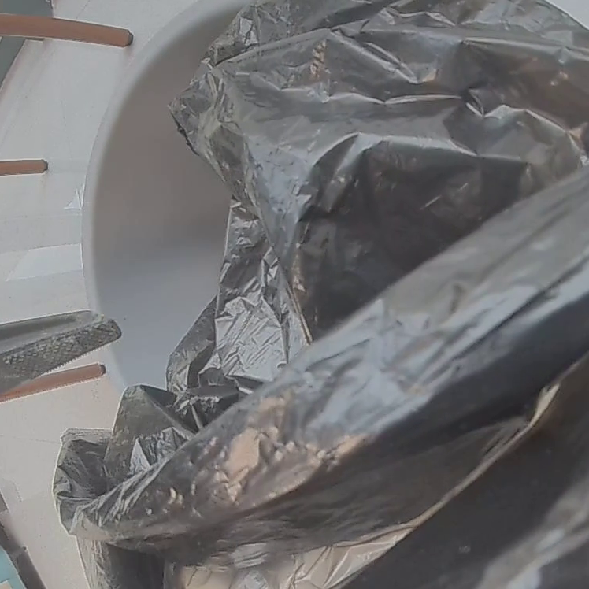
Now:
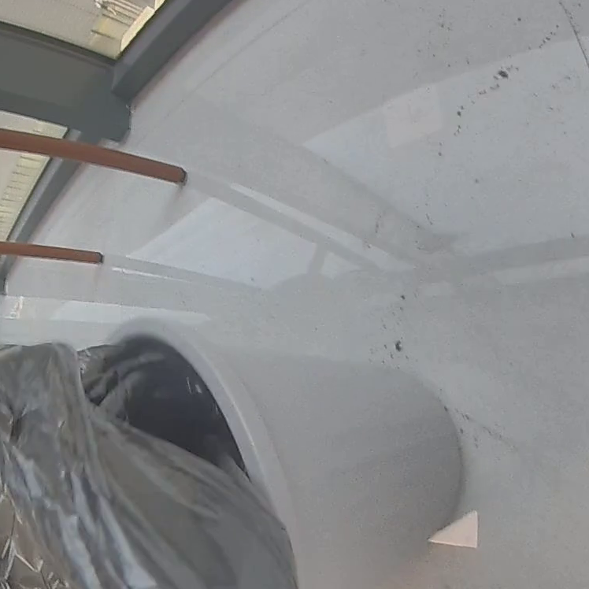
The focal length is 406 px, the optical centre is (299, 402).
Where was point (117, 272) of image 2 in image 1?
[69, 172]
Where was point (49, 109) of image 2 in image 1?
out of view
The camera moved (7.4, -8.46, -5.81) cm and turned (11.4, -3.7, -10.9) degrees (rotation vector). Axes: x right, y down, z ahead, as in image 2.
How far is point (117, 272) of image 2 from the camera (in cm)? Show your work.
In image 1: (69, 172)
Lens distortion: too large to triangulate
Estimated depth ≈ 78.3 cm
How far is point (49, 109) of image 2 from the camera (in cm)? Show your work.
In image 1: out of view, so can't triangulate
Estimated depth ≈ 64.6 cm
